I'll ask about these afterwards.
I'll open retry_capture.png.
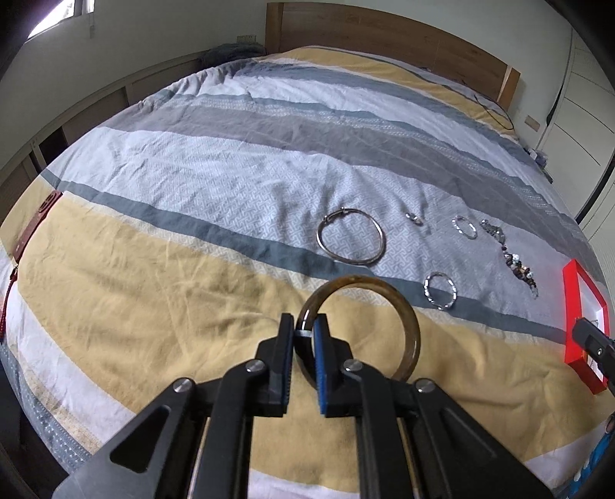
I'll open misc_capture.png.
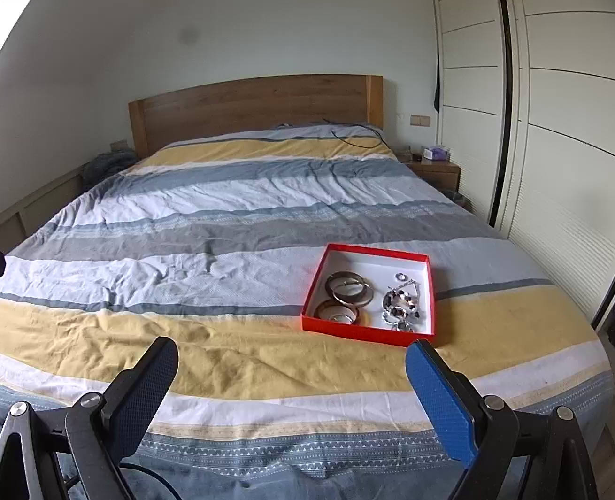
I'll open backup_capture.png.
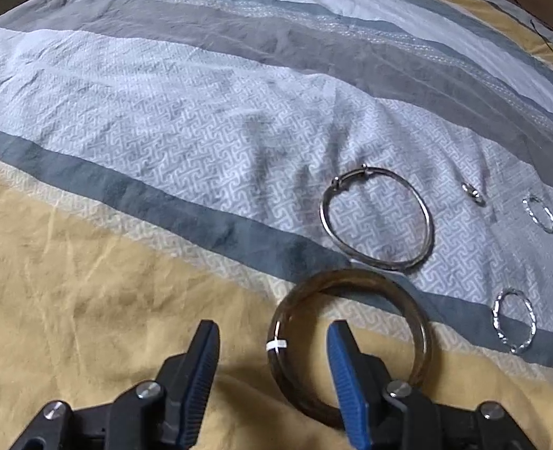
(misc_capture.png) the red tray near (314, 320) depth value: 16.6 inches
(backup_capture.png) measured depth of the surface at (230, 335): 5.2 inches
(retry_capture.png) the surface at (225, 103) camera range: 18.2 inches
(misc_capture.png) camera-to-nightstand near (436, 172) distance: 70.3 inches
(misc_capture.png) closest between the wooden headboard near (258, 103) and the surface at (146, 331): The surface at (146, 331)
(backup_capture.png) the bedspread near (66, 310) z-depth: 4.8 inches
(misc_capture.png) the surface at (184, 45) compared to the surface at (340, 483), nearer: The surface at (340, 483)
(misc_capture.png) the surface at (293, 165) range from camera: 52.8 inches
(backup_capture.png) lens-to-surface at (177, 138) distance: 7.7 inches
